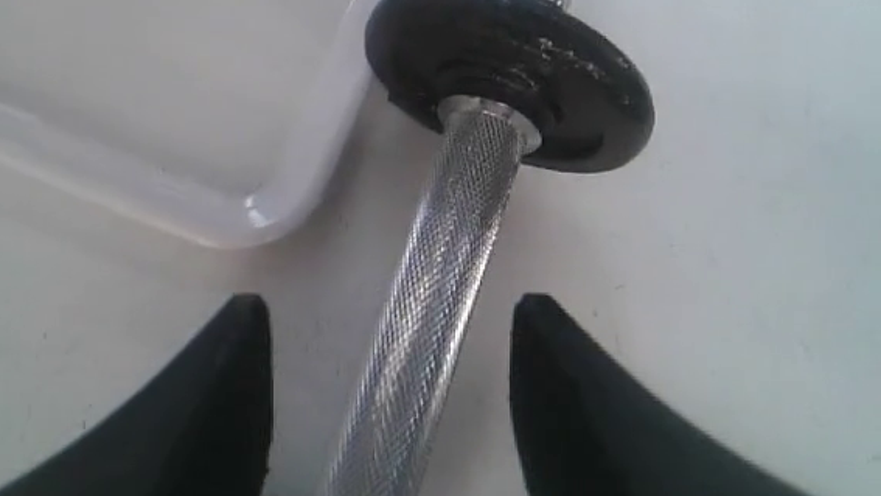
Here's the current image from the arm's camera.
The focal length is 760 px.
Along the gripper's own axes, the white tray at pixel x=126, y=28 is offset from the fingertips by 96 mm to the left, 13 mm up and 179 mm forward.
